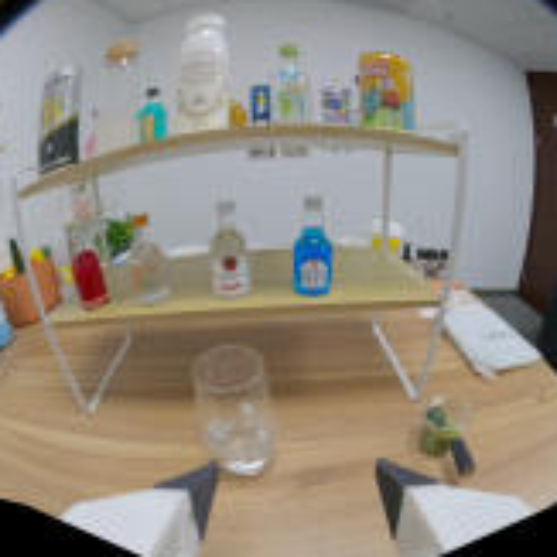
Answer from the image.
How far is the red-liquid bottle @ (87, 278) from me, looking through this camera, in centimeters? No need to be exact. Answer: Approximately 29 cm.
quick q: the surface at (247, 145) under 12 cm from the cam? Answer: No
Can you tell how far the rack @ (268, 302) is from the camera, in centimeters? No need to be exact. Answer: About 30 cm from the camera.
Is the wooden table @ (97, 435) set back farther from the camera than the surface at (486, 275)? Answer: No
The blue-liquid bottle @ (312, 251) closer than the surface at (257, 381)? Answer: No
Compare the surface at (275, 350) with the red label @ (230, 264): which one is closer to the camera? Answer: Should be the red label @ (230, 264).
